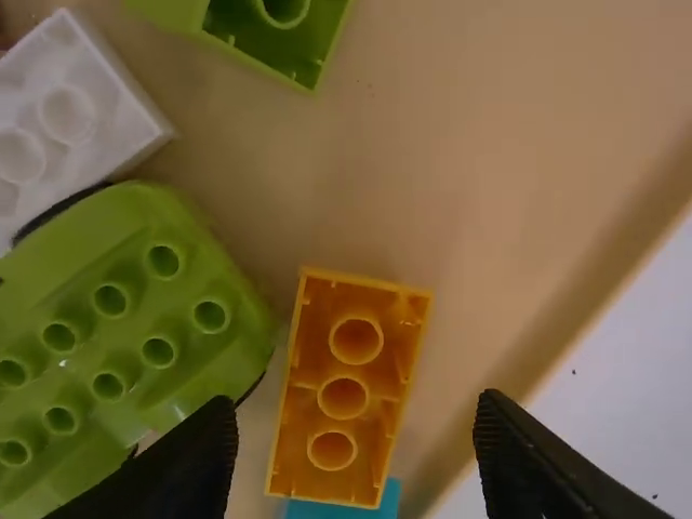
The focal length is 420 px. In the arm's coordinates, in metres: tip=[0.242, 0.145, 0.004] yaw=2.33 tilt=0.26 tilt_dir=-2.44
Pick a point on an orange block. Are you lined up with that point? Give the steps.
Orange block: at (343, 395)
Where the gripper would land: (356, 389)
Offset right in the picture ~ -0.004 m
Offset up in the picture ~ -0.003 m
Picture right, in the arm's axes = (cos(yaw), sin(yaw)) = (cos(2.33), sin(2.33)) = (-0.688, 0.725)
Picture up, in the arm's axes = (-sin(yaw), cos(yaw)) = (-0.725, -0.688)
Move = offset right * picture right + offset up * picture up = -0.004 * (-0.688, 0.725) + (-0.003) * (-0.725, -0.688) = (0.005, -0.001) m
Target = tip + move = (0.242, 0.145) + (0.005, -0.001) = (0.247, 0.144) m
Distance to move = sqrt(0.005**2 + (-0.001)**2) = 0.005 m
Lined up (within 0.02 m)? 0.005 < 0.02, so yes
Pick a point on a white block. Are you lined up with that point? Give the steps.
White block: at (70, 119)
Where the gripper would land: (356, 389)
Offset right in the picture ~ -0.064 m
Offset up in the picture ~ 0.066 m
Picture right, in the arm's axes = (cos(yaw), sin(yaw)) = (cos(2.33), sin(2.33)) = (-0.688, 0.725)
Picture up, in the arm's axes = (-sin(yaw), cos(yaw)) = (-0.725, -0.688)
Move = offset right * picture right + offset up * picture up = -0.064 * (-0.688, 0.725) + 0.066 * (-0.725, -0.688) = (-0.004, -0.092) m
Target = tip + move = (0.242, 0.145) + (-0.004, -0.092) = (0.238, 0.053) m
Distance to move = sqrt((-0.004)**2 + (-0.092)**2) = 0.092 m
Lined up (within 0.02 m)? 0.092 >= 0.02, so no
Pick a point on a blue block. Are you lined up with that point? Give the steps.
Blue block: at (390, 502)
Where the gripper would land: (356, 389)
Offset right in the picture ~ 0.010 m
Offset up in the picture ~ -0.042 m
Picture right, in the arm's axes = (cos(yaw), sin(yaw)) = (cos(2.33), sin(2.33)) = (-0.688, 0.725)
Picture up, in the arm's axes = (-sin(yaw), cos(yaw)) = (-0.725, -0.688)
Move = offset right * picture right + offset up * picture up = 0.010 * (-0.688, 0.725) + (-0.042) * (-0.725, -0.688) = (0.024, 0.036) m
Target = tip + move = (0.242, 0.145) + (0.024, 0.036) = (0.266, 0.181) m
Distance to move = sqrt(0.024**2 + 0.036**2) = 0.043 m
Lined up (within 0.02 m)? 0.043 >= 0.02, so no
